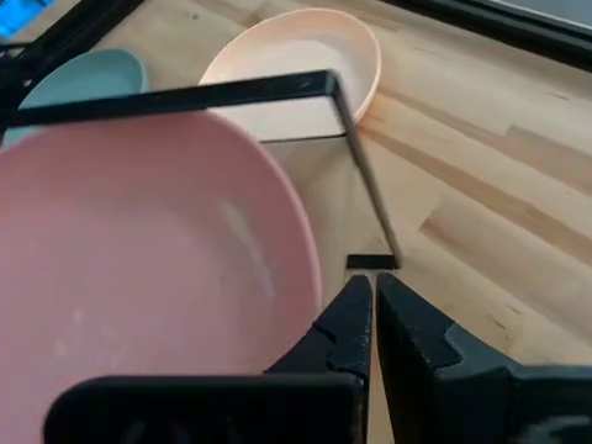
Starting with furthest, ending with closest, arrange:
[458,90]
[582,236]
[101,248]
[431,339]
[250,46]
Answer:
[250,46]
[458,90]
[582,236]
[101,248]
[431,339]

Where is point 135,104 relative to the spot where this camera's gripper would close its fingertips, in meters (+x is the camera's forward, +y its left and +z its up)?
(0.062, 0.086, 0.067)

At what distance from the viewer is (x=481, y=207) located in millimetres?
279

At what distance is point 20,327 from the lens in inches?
8.09

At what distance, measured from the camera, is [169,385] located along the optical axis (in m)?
0.036

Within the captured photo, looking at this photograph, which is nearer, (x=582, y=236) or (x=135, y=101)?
(x=135, y=101)

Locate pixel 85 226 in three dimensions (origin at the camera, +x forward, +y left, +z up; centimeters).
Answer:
(21.5, 10.7, -0.2)

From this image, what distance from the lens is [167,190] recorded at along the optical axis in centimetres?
20.2

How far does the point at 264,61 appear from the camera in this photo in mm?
430

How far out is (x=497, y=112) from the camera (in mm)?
307

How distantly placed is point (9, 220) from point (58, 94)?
0.368 metres

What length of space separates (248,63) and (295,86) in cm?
32.8

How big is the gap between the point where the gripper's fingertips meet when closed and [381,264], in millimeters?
185

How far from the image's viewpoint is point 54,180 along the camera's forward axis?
0.699 feet

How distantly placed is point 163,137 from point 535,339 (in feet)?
0.785

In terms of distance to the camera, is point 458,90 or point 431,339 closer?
point 431,339

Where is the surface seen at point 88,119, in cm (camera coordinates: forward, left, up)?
(18.4, 9.1, 4.5)

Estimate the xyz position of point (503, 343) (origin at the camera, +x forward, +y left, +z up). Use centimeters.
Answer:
(23.7, -12.9, -7.6)

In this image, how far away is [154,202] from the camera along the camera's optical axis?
0.205 metres

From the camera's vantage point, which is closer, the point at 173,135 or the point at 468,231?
the point at 173,135

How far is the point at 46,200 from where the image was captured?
215 millimetres

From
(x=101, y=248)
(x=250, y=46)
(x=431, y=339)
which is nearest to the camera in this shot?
(x=431, y=339)

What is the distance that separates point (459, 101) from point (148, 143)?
0.251m

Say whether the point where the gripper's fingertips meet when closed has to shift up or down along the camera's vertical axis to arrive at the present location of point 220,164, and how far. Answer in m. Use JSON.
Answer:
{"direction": "up", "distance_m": 0.044}

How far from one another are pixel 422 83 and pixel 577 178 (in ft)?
0.496

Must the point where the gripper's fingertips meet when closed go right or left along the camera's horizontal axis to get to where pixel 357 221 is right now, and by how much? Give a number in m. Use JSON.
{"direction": "right", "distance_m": 0.027}

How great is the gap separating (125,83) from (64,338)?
0.374 meters
